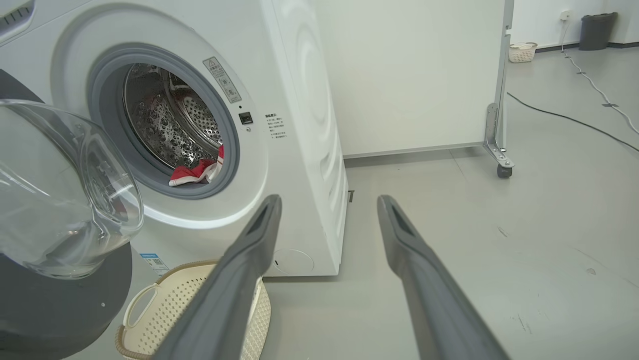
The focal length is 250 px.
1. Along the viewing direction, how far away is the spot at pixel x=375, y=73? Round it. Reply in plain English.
The spot at pixel x=375, y=73 sits about 36 inches away.
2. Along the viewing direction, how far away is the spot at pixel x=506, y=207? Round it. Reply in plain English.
The spot at pixel x=506, y=207 sits about 31 inches away.
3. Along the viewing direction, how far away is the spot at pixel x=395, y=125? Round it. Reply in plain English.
The spot at pixel x=395, y=125 sits about 40 inches away.
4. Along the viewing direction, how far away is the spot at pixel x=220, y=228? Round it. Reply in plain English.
The spot at pixel x=220, y=228 sits about 24 inches away.
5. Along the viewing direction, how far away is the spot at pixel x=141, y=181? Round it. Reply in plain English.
The spot at pixel x=141, y=181 sits about 23 inches away.
